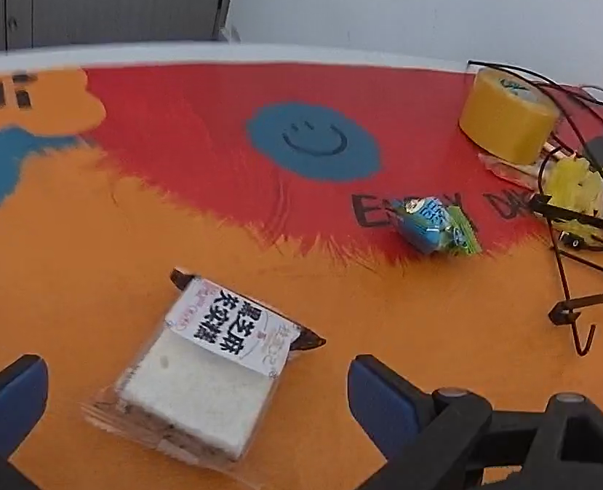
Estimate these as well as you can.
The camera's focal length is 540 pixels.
Question: In this image, which is closer: pixel column 555, row 70 or pixel column 241, row 421?
(a) pixel column 555, row 70
(b) pixel column 241, row 421
Answer: (b) pixel column 241, row 421

Question: How much distance lies between pixel column 135, row 271 and pixel column 241, row 421, point to point?
(a) 9.8 cm
(b) 19.5 cm
Answer: (a) 9.8 cm

Question: in the picture how much farther away pixel column 297, row 41 is than pixel column 394, row 483
(a) 54.9 cm
(b) 140.6 cm
(c) 87.8 cm
(d) 225.0 cm
Answer: (b) 140.6 cm

Question: What is the distance between the camera and pixel column 73, row 148?
(a) 62.0 cm
(b) 13.8 cm
(c) 29.3 cm
Answer: (c) 29.3 cm

Question: Quick check: how far is pixel column 73, row 148 from pixel column 394, row 483?
(a) 97.7 cm
(b) 14.9 cm
(c) 52.3 cm
(d) 27.9 cm
Answer: (d) 27.9 cm

Question: Determine the distance from pixel column 297, row 41 to pixel column 124, row 473.
(a) 146.1 cm
(b) 73.1 cm
(c) 18.3 cm
(d) 36.6 cm
Answer: (a) 146.1 cm

Question: Depth of pixel column 135, row 271 from the viewer?
(a) 44.6 cm
(b) 80.8 cm
(c) 24.6 cm
Answer: (c) 24.6 cm

Question: Compute the depth of pixel column 124, row 473 in camera coordinates.
(a) 32.7 cm
(b) 18.0 cm
Answer: (b) 18.0 cm

